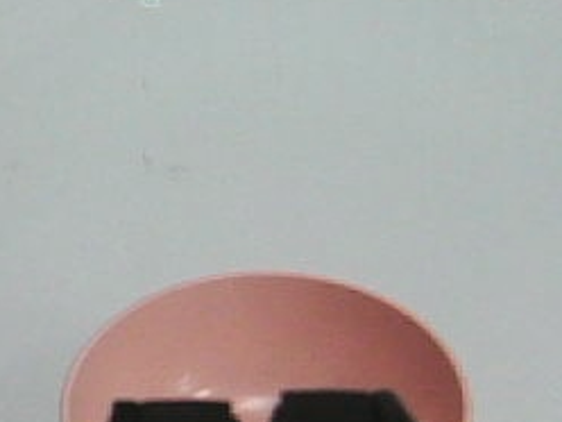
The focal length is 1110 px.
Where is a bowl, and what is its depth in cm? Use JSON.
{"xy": [239, 339], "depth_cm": 42.3}
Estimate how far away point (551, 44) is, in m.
0.755
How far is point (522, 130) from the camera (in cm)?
64.9
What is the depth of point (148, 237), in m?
0.555
